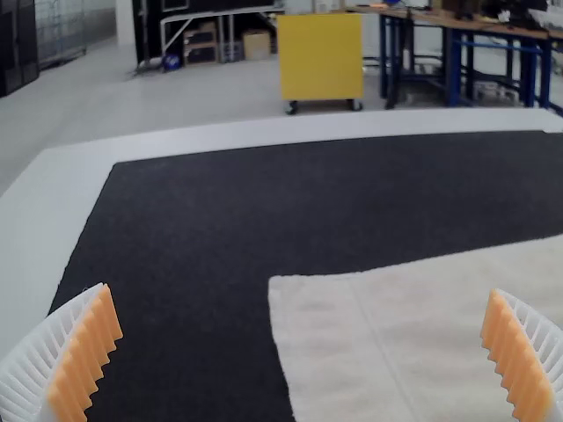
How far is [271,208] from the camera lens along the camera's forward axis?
64.6 cm

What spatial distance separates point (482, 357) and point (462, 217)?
266 millimetres

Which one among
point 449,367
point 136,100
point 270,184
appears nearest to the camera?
point 449,367

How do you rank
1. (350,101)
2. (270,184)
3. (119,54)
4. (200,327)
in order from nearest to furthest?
1. (200,327)
2. (270,184)
3. (350,101)
4. (119,54)

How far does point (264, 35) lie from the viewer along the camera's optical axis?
5935 millimetres

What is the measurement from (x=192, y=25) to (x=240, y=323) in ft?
20.664

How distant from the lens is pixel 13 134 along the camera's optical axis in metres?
3.994

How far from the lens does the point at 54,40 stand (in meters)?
6.288

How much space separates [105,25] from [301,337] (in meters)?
8.377

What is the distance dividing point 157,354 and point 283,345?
0.371 feet

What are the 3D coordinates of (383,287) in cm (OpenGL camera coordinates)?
(8.0, -6.8, -47.9)

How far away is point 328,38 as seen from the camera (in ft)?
10.993

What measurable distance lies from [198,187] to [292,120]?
0.372 m

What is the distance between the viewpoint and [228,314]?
1.472 feet

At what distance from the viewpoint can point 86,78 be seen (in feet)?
19.897

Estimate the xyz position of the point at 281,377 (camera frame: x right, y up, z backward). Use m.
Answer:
(-0.017, -0.127, -0.374)

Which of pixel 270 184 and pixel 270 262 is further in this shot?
pixel 270 184

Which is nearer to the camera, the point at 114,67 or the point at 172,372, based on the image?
the point at 172,372

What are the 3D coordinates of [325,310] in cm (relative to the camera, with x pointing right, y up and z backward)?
(2.1, -8.5, -44.9)

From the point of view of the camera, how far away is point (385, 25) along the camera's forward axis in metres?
4.257

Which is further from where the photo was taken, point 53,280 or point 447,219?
point 447,219

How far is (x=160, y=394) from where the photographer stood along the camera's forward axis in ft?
1.161

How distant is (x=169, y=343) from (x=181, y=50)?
635.8 centimetres
